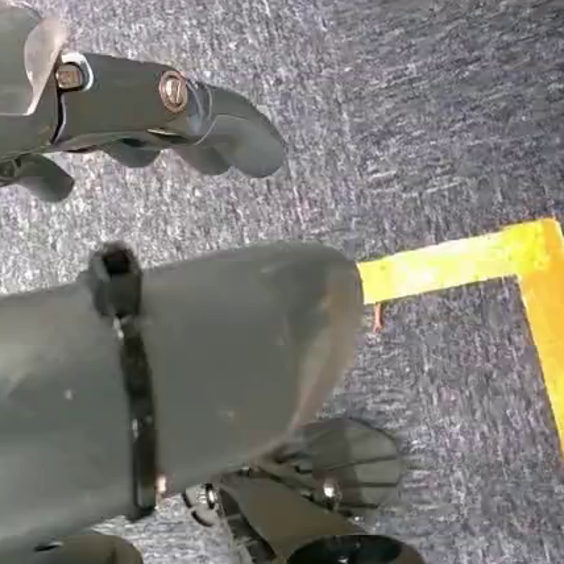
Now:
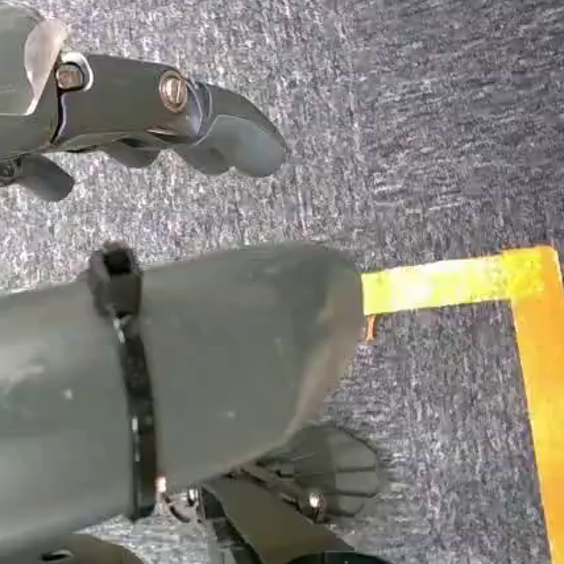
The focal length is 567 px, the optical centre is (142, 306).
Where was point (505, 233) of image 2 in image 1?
[504, 209]
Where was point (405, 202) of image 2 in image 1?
[400, 187]
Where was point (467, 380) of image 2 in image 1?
[480, 360]
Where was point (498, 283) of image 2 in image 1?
[503, 260]
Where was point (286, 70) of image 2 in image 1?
[271, 68]
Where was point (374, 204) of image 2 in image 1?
[370, 192]
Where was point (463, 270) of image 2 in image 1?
[465, 250]
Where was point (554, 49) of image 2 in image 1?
[536, 21]
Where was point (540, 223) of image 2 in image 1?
[540, 195]
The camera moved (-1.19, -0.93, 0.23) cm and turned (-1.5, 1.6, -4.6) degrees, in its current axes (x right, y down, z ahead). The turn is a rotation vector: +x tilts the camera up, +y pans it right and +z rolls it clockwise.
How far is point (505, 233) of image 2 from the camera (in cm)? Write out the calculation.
Match in image 1: (504, 209)
Lens distortion: small
With the camera's turn undone = (504, 209) rotated by (1.5, -1.6, 4.6) degrees = (491, 224)
Disparity in x = 491 - 505 = -14 px
Pixels from centre = 491 - 142 = 349 px
Depth = (focal length * move right - pixels from centre * move ahead) / disparity = (567 * (-1.19) - 349 * 0.23) / (-14) = (-674.73 - 80.27) / (-14) = -755 / (-14) = 53.9 cm
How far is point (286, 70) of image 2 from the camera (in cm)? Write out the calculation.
Match in image 1: (271, 68)
Lens distortion: small
With the camera's turn undone = (271, 68) rotated by (1.5, -1.6, 4.6) degrees = (275, 63)
Disparity in x = 275 - 286 = -11 px
Pixels from centre = 275 - 142 = 133 px
Depth = (focal length * move right - pixels from centre * move ahead) / disparity = (567 * (-1.19) - 133 * 0.23) / (-11) = (-674.73 - 30.59) / (-11) = -705.32 / (-11) = 64.1 cm
